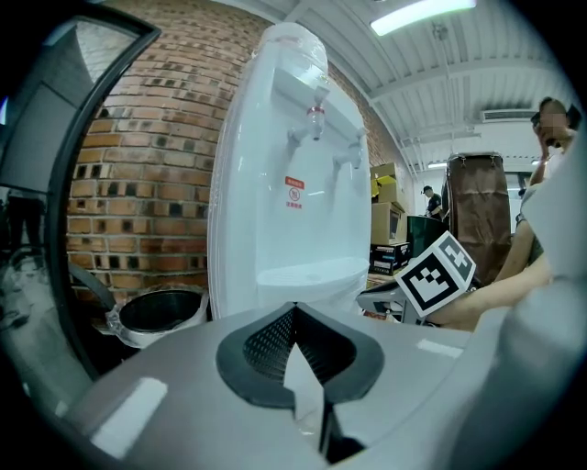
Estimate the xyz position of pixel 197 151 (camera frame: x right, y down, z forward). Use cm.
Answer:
(-35.1, -30.6, 40.1)

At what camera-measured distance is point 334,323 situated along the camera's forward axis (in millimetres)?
66

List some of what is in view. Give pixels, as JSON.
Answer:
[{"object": "clear liner", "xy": [161, 312]}, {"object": "tall white plastic water dispenser", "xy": [284, 183]}]

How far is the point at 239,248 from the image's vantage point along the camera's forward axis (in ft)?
0.384

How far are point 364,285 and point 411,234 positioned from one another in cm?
120.1

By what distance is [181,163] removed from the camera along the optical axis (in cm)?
37.3

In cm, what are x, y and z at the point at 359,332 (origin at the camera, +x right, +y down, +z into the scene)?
(3.2, 4.7, 5.5)

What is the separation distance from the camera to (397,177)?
2.109 feet

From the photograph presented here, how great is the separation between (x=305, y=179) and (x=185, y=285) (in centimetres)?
50.0

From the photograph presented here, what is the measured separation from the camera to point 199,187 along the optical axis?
0.421 meters

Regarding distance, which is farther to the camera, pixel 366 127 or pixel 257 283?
pixel 366 127

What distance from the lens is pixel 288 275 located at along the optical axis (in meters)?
0.162

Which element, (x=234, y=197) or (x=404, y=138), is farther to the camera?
(x=404, y=138)

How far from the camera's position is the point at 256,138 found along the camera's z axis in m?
0.122

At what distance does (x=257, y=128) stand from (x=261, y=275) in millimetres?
158

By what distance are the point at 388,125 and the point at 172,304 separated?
384.4 cm

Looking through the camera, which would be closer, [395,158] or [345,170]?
[345,170]

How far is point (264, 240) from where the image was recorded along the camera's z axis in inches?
6.40
